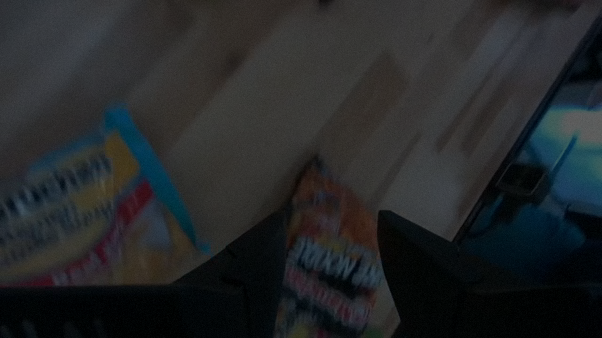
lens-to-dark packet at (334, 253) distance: 26.3 centimeters
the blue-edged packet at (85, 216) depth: 17.7 centimeters
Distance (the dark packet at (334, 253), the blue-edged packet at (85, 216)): 18.2 centimeters
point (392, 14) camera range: 29.9 centimeters
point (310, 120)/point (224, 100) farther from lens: point (310, 120)
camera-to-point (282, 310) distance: 25.4 centimeters
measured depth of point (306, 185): 26.0 centimeters
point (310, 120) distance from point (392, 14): 13.8 centimeters
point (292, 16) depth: 25.3 centimeters
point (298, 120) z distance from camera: 27.1 centimeters
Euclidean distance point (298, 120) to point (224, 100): 6.7 centimeters
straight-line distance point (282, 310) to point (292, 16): 24.6 centimeters
